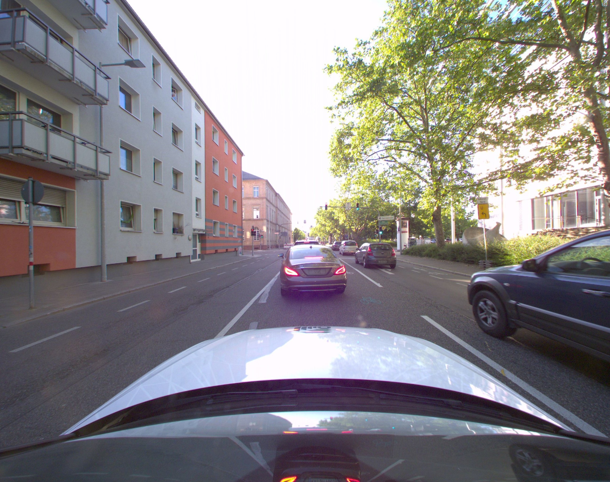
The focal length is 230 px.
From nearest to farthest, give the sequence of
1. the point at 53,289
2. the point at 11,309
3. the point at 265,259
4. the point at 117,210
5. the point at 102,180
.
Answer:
the point at 11,309 → the point at 53,289 → the point at 102,180 → the point at 117,210 → the point at 265,259

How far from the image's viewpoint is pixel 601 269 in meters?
2.54

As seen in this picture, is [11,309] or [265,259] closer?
[11,309]

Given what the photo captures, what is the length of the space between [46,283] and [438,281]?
13.5 metres

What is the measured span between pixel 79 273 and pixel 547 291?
42.1 feet

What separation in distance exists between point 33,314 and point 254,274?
6944 millimetres

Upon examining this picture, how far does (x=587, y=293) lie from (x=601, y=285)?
0.54 ft

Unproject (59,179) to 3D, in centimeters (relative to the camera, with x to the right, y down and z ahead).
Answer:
(-846, -202, 775)

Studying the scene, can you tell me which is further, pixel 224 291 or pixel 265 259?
pixel 265 259

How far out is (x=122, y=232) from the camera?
10.3m

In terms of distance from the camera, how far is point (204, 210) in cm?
1828

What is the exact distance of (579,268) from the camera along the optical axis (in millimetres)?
2789

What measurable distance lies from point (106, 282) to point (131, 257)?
2.37 m

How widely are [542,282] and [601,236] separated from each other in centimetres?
72

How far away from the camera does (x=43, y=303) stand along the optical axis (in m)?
6.09

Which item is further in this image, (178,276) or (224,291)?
(178,276)

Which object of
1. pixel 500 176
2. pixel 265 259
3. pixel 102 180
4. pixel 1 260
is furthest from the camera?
pixel 265 259

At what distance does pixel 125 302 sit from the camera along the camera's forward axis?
21.1 feet

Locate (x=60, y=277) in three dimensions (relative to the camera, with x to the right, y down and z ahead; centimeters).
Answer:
(-858, 127, 788)

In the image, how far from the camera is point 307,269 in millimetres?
5789

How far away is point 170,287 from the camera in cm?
837

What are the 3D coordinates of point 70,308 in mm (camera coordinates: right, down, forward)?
(-6116, 1755, 5858)

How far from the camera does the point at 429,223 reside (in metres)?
20.4
